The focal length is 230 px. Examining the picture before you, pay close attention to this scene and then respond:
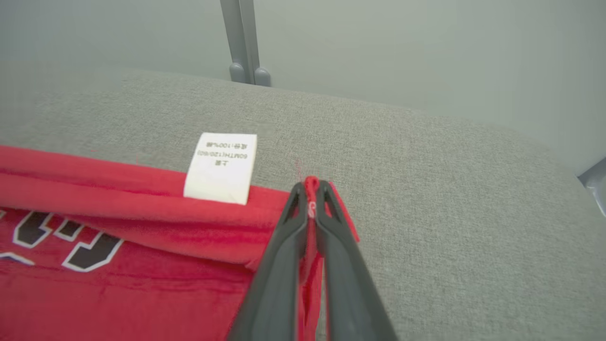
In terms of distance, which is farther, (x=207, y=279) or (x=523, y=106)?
(x=523, y=106)

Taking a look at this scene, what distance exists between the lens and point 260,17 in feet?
1.639

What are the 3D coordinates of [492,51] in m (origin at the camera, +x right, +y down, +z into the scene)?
(0.373, -0.231, 0.447)

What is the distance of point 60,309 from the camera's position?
0.412ft

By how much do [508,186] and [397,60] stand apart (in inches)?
14.70

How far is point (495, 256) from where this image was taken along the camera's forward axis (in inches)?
6.99

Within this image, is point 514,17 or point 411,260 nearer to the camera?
point 411,260

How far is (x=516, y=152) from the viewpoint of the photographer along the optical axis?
0.875ft

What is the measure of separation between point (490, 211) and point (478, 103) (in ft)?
1.459

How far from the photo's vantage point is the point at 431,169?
23.0cm

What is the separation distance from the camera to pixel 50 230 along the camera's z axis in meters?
0.155

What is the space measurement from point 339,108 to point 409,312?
22.5cm

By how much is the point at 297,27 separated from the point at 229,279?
1.687 ft

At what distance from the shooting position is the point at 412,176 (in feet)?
0.724

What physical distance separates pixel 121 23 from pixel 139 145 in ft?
1.932

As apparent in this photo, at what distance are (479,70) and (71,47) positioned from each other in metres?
1.086

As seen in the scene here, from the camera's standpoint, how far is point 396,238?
0.178 meters

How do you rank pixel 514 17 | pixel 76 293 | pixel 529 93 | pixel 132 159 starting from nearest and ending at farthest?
pixel 76 293 → pixel 132 159 → pixel 514 17 → pixel 529 93

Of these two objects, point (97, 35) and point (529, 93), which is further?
point (97, 35)

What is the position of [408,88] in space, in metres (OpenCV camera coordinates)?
(0.246, -0.187, 0.542)

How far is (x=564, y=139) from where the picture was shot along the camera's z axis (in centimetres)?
54.7

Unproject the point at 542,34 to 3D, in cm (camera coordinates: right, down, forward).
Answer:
(44.0, -24.8, 40.5)

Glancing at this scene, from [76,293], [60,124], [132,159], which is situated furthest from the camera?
[60,124]
